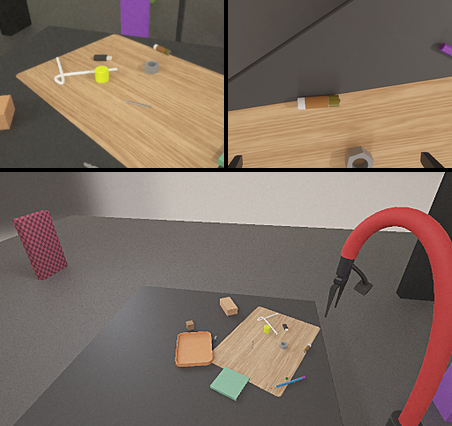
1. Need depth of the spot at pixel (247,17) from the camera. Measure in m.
about 1.019 meters
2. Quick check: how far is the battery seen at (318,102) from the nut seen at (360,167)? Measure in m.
about 0.110 meters
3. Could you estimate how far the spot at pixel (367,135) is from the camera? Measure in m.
about 0.379 meters
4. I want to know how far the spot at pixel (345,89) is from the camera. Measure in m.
about 0.357 meters
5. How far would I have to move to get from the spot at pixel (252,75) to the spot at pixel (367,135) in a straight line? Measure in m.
about 0.165 meters
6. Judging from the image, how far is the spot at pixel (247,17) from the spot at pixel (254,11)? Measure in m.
about 0.032 meters
